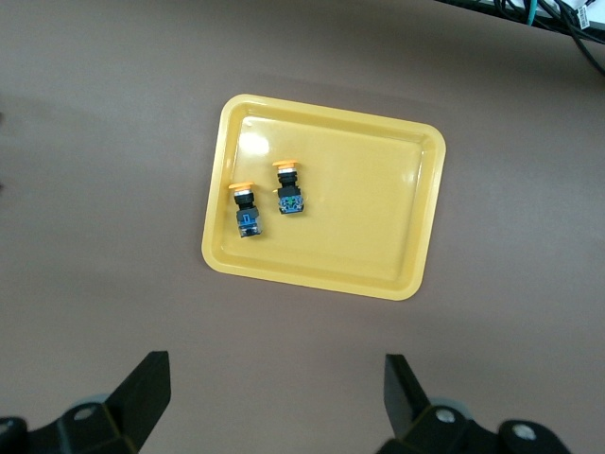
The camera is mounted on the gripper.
(1) teleop check: sideways distance from claw to the yellow tray at column 369, row 169? [millimeters]
Solution: Right by 114 millimetres
(2) How far forward of the tool tip is the yellow tray at column 369, row 169, along the tool axis? [millimeters]
Solution: 414 millimetres
(3) Am I supposed to move up or down in my camera frame to point at the yellow tray at column 369, row 169?
Solution: Up
